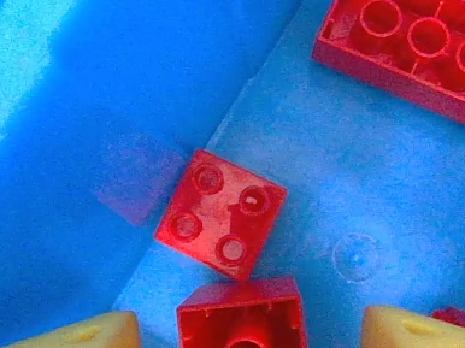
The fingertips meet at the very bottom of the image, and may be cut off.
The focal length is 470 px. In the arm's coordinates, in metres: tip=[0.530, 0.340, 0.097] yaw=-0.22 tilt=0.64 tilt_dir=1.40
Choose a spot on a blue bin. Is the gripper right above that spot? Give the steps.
Blue bin: pixel (5, 104)
Going straight down, the gripper lands at: (255, 312)
Error right in the image: about -0.028 m
Error up in the image: about 0.035 m
Image right, in the arm's axes = (cos(yaw), sin(yaw)) = (cos(-0.22), sin(-0.22)) = (0.976, -0.218)
Image up, in the arm's axes = (-sin(yaw), cos(yaw)) = (0.218, 0.976)
Move = error right * image right + error up * image up = -0.028 * (0.976, -0.218) + 0.035 * (0.218, 0.976) = (-0.020, 0.040) m
New position = tip + move = (0.530, 0.340) + (-0.020, 0.040) = (0.510, 0.380) m
Length of the move = sqrt((-0.020)^2 + 0.040^2) = 0.045 m
Lined up (within 0.02 m)? 0.045 >= 0.02, so no
